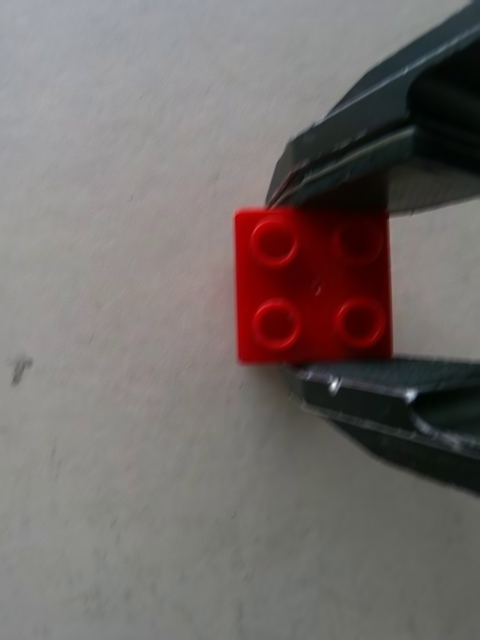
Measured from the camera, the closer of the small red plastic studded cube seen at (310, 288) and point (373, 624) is the small red plastic studded cube seen at (310, 288).
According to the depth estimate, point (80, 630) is 11.1 centimeters from the camera.
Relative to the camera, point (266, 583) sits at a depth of 10.8 centimeters.
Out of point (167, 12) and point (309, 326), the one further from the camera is point (167, 12).
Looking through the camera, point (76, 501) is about 11.4 centimeters away.
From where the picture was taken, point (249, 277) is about 8.2 centimeters away.
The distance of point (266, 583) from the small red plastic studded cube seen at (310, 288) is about 8.2 centimeters.
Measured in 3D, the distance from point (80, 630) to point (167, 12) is 18.3 centimeters.
